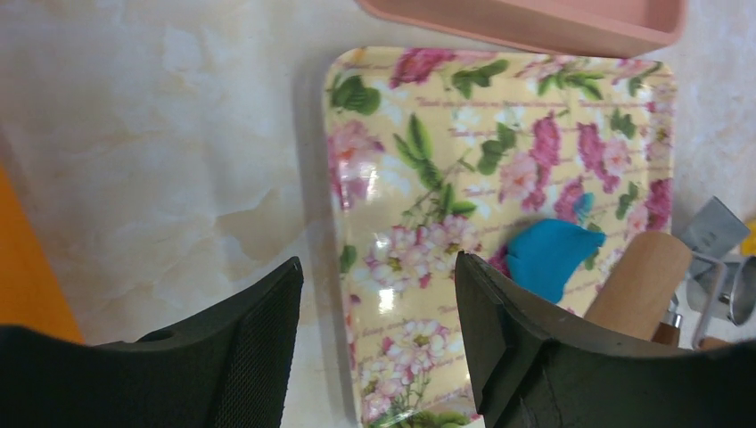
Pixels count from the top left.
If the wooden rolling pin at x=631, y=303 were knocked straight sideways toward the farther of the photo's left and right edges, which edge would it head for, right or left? Left
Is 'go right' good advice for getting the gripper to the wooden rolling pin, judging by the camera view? Yes
